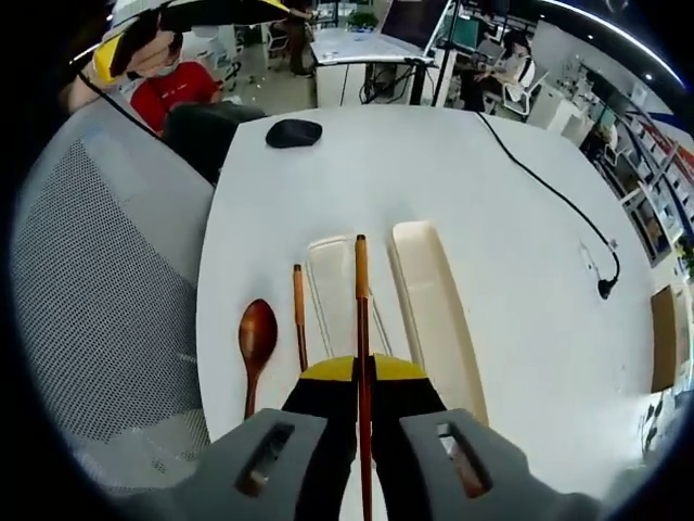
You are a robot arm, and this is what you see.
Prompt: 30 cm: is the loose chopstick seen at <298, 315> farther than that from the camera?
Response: No.

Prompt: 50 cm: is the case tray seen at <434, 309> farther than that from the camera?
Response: No.

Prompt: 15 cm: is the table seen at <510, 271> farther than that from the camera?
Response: Yes.

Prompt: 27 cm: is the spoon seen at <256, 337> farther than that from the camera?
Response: No.

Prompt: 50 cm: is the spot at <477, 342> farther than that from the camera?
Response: No.

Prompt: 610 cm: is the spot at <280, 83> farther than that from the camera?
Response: No.

